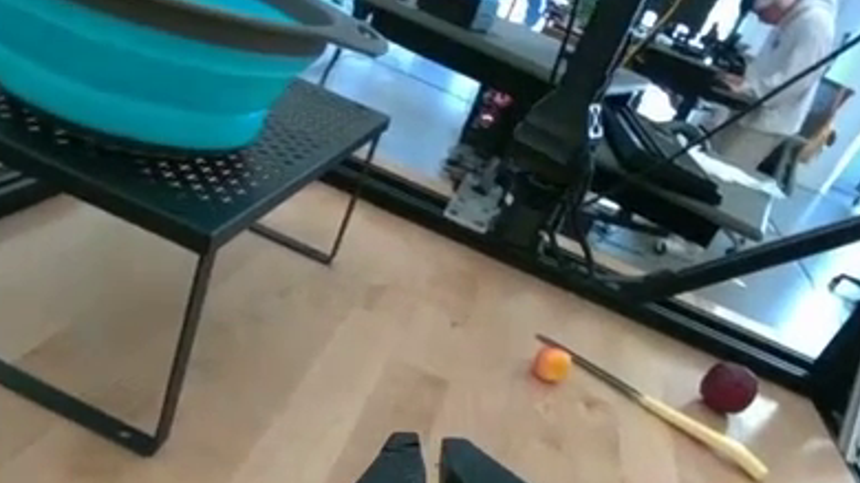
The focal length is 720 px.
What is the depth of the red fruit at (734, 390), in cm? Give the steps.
Real span ≈ 4.6 cm
Edge pixels: (704, 376), (753, 400)
Span in the image = √((753 − 704)² + (400 − 376)²) = 55 px
Depth = focal length × real span / span in the image = 720 × 4.6 / 55 = 60.2 cm
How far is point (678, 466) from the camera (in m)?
0.547
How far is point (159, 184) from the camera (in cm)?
32.8
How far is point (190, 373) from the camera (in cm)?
44.2
